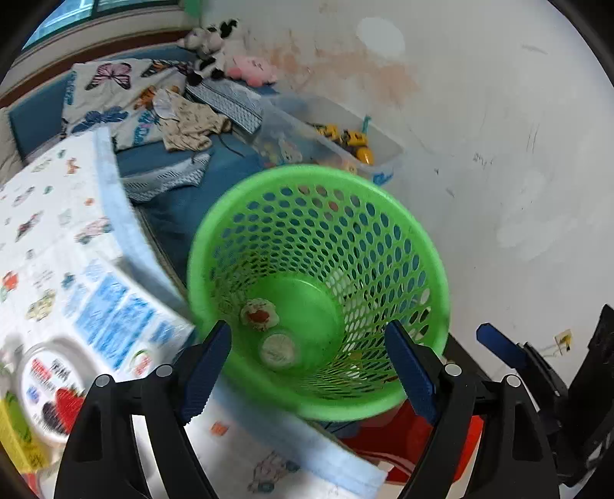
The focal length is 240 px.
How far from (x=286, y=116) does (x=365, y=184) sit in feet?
1.43

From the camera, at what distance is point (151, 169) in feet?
2.05

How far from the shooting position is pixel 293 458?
0.14 m

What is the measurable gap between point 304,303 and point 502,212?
0.71 meters

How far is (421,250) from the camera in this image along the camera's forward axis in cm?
26.9

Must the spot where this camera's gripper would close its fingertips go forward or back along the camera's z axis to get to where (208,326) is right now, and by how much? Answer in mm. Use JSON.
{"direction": "forward", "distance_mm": 30}

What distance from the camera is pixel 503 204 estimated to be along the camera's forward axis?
55.9cm

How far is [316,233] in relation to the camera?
1.163ft

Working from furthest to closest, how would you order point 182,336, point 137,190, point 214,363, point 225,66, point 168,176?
point 225,66 → point 168,176 → point 137,190 → point 182,336 → point 214,363

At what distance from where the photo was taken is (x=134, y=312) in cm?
12.5

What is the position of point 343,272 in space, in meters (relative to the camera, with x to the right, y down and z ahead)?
(0.064, 0.018, 0.400)

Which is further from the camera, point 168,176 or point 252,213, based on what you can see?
point 168,176

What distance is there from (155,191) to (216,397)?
64.5 cm

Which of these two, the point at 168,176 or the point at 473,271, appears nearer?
the point at 168,176

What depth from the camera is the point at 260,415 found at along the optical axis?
0.15 metres

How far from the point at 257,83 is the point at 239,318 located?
3.107ft

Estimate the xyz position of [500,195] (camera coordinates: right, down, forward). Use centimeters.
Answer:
(63.3, -21.3, 55.2)

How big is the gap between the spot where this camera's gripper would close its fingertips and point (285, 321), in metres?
0.29

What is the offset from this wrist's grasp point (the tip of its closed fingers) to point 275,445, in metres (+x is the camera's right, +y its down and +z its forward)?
(-0.024, 0.108, 0.011)

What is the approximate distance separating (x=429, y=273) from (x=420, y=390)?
0.22m

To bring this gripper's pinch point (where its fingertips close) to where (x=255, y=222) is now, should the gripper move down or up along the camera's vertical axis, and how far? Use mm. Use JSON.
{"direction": "up", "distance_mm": 82}

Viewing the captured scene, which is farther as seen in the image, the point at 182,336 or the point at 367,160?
the point at 367,160

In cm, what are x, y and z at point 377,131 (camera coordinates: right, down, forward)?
(24.9, -45.4, 71.3)

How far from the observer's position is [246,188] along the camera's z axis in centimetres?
22.7

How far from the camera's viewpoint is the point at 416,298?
270mm

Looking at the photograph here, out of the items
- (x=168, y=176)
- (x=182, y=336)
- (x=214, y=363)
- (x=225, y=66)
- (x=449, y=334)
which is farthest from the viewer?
(x=449, y=334)

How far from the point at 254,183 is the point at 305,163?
475 millimetres
